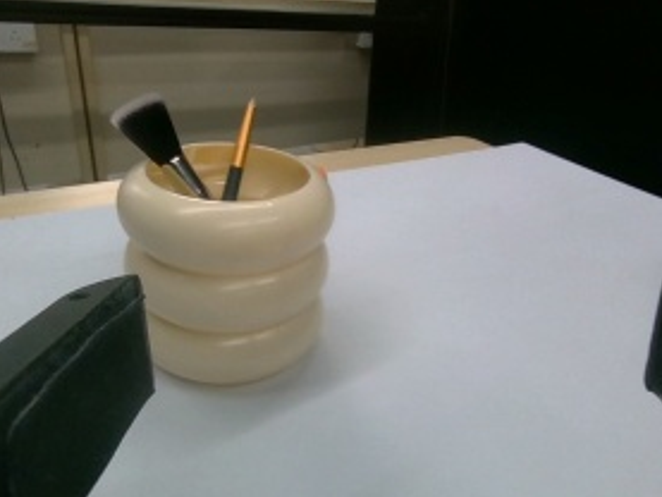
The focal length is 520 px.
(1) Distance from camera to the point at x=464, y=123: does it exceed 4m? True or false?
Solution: false
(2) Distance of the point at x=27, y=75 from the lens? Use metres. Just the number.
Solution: 1.267
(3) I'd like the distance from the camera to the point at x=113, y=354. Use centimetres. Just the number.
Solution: 7.9
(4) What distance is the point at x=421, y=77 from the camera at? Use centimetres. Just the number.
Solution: 152.9
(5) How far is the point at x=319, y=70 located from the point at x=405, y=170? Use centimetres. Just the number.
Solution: 135.7
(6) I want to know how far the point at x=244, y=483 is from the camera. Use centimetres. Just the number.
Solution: 21.3
